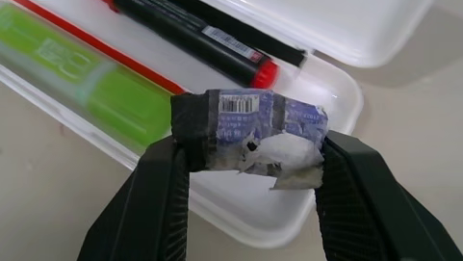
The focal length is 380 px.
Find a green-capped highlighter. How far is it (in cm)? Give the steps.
Location: (121, 101)
Edges: (59, 97), (88, 47)
Size in pixels = sqrt((88 - 59)^2 + (97 - 47)^2) = 58 px
Physical size ≈ 2.7 cm
Depth = focal length * physical size / size in pixels = 380 * 2.7 / 58 = 17.7 cm
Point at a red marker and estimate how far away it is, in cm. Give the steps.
Location: (245, 65)
Edges: (167, 39), (183, 10)
Size in pixels = sqrt((183 - 167)^2 + (39 - 10)^2) = 33 px
Physical size ≈ 1.6 cm
Depth = focal length * physical size / size in pixels = 380 * 1.6 / 33 = 18.4 cm
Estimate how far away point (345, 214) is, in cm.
7.5
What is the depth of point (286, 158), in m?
0.09
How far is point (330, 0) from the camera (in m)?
0.16
